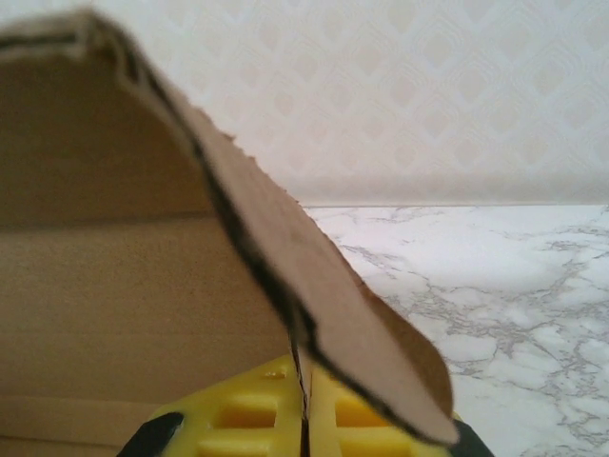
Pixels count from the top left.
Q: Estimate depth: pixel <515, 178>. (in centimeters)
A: 40.1 centimeters
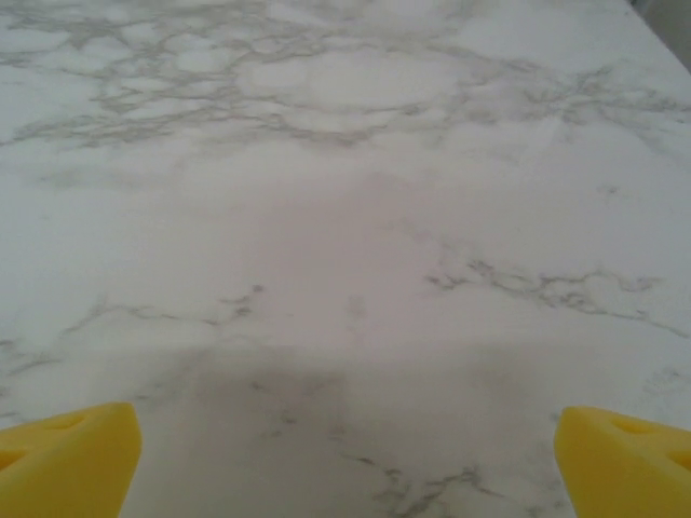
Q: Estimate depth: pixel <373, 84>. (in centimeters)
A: 23.3 centimeters
